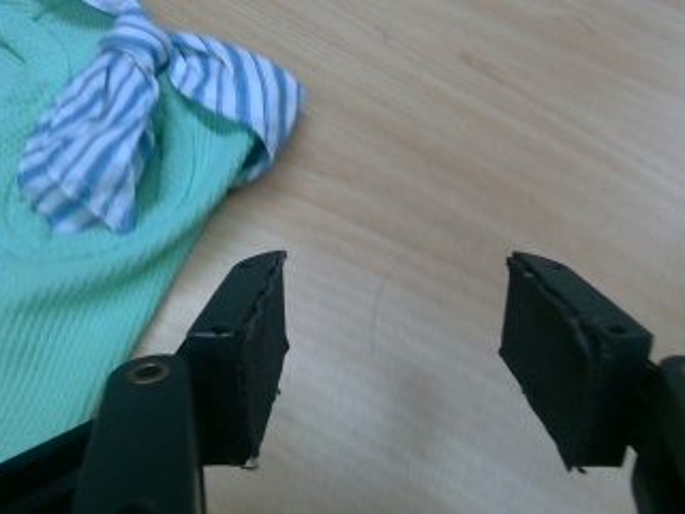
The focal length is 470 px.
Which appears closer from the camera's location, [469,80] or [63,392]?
[63,392]

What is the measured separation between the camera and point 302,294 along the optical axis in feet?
0.514

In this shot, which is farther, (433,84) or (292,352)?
(433,84)

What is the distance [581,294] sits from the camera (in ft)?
0.262

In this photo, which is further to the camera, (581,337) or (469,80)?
(469,80)

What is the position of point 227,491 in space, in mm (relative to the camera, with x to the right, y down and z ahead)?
(-32, 65, 129)

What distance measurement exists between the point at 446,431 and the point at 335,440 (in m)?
0.034

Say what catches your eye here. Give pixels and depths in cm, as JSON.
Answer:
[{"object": "shirt", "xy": [1, 247], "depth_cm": 15.4}]

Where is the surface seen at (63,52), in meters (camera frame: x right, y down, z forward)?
(-0.110, -0.081, 0.186)

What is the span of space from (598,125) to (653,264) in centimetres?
6.7

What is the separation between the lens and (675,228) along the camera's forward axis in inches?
7.03

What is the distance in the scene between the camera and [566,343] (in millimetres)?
76

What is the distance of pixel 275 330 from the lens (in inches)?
3.66

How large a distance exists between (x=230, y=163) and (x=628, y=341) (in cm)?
12.6

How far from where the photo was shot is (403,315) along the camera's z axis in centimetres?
15.6

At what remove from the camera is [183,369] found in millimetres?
68

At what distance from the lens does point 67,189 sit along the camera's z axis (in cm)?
15.3

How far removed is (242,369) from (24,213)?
5.15 inches
